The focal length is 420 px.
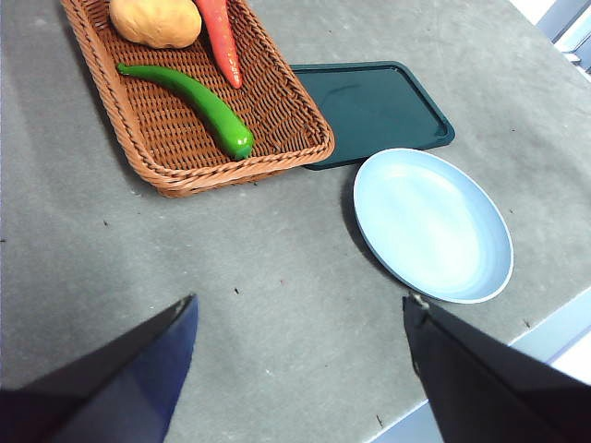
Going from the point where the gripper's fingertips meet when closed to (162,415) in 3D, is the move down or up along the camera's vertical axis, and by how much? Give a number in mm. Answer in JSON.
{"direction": "down", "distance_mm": 21}

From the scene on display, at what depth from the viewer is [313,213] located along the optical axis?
1.424ft

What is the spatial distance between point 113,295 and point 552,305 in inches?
18.35

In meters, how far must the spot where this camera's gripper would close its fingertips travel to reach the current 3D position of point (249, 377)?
0.220

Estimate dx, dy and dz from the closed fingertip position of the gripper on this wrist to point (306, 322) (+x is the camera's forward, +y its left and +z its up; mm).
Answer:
(235, -3, -61)

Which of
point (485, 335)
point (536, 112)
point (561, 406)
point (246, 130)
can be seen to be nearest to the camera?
point (561, 406)

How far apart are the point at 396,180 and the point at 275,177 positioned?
0.154 m

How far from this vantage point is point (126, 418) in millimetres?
88

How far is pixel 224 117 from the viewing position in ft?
1.320

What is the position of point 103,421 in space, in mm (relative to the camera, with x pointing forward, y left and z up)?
(80, 38, -38)

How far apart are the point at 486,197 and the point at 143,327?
0.491m

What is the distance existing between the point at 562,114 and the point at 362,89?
1.382 feet

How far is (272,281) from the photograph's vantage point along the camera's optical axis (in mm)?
377

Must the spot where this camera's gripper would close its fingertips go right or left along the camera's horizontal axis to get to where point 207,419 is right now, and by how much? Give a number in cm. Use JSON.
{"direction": "left", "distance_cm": 6.8}

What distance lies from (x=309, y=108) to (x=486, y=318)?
0.286 meters

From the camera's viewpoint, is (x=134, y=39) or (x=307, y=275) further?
(x=134, y=39)

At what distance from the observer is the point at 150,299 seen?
1.084 feet

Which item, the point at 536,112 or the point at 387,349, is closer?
the point at 387,349

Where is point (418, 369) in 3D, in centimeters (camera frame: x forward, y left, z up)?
(12.0, -3.3, -4.2)

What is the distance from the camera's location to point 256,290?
14.42 inches

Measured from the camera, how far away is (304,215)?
16.88 inches

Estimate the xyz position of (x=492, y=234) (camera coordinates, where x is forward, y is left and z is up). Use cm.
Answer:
(49.6, -22.4, -1.5)

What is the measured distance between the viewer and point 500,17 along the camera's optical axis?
2.883ft

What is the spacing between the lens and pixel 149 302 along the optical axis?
32.9 centimetres

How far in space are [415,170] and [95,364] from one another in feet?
1.562

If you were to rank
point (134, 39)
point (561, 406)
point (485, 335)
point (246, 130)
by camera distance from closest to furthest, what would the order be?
1. point (561, 406)
2. point (485, 335)
3. point (246, 130)
4. point (134, 39)

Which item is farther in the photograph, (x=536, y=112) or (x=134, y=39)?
(x=536, y=112)
